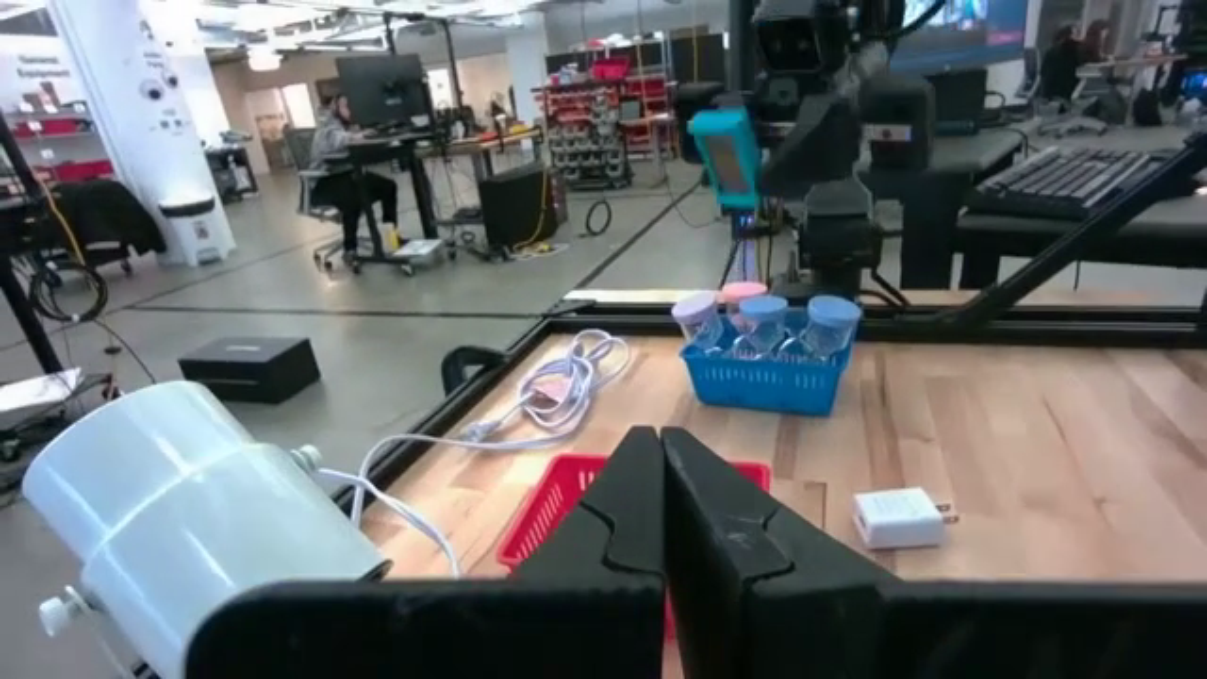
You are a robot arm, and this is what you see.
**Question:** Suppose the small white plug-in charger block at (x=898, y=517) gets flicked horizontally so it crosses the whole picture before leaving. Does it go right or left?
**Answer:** left

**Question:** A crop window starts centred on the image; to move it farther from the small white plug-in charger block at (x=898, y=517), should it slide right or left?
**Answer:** left

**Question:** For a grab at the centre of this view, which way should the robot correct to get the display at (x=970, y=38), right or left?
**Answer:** right

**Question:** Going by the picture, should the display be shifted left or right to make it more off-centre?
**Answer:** right

